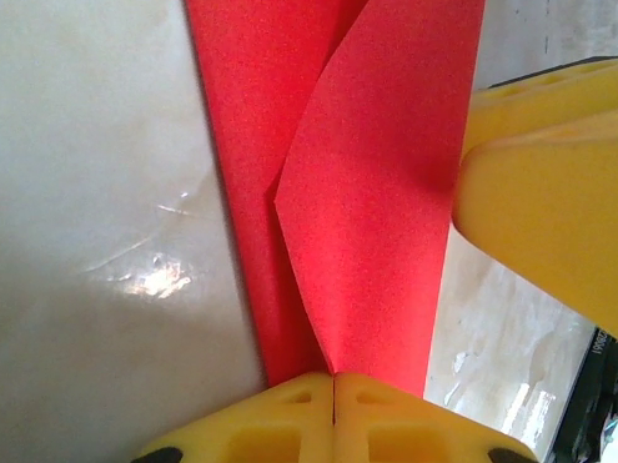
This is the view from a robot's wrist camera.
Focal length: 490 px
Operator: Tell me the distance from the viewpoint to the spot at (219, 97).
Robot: 71 millimetres
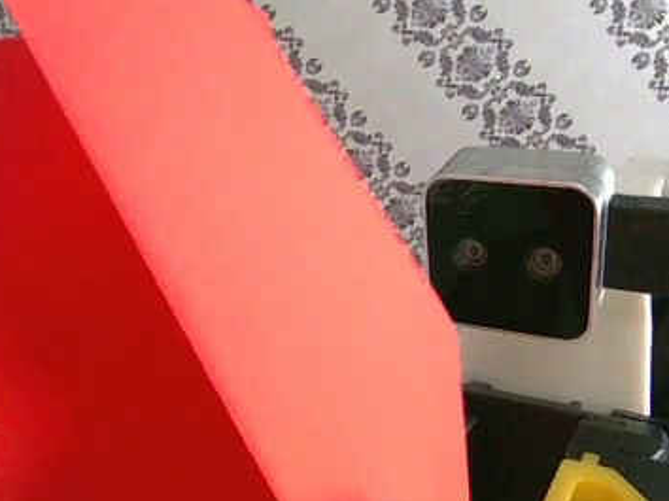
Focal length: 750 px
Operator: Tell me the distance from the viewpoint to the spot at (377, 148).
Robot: 670 millimetres
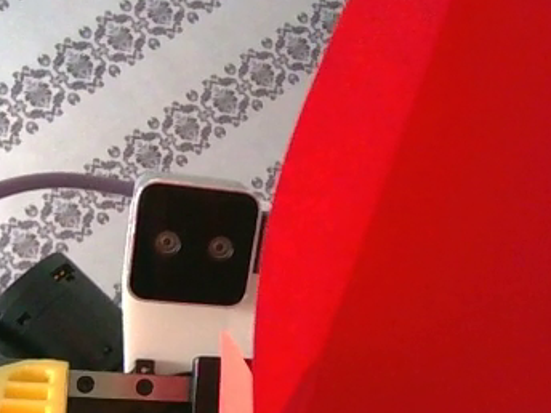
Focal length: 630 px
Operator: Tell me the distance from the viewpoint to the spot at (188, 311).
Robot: 221 millimetres
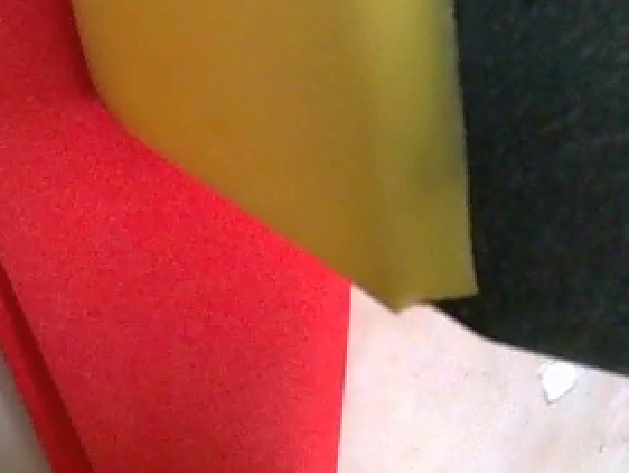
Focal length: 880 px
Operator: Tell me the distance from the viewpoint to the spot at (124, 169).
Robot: 77 millimetres
